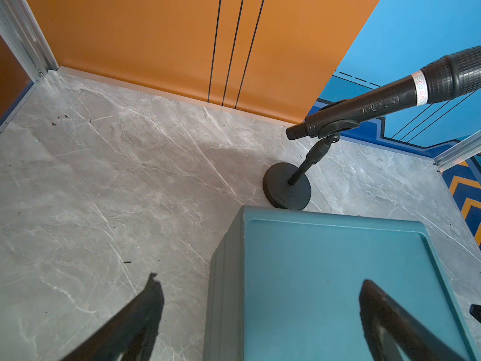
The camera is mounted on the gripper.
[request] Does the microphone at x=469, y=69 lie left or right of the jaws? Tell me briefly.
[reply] The microphone at x=469, y=69 lies to the gripper's right.
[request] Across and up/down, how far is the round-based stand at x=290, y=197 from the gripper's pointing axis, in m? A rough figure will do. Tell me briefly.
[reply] You'd move 0.06m right and 0.14m down.
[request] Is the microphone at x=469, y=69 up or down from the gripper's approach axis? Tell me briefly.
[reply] It's up.
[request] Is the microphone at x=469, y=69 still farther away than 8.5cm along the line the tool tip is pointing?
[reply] Yes
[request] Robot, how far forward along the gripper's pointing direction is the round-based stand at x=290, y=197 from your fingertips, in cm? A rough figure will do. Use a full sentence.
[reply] To be level with the round-based stand at x=290, y=197, the gripper must still advance 31cm.
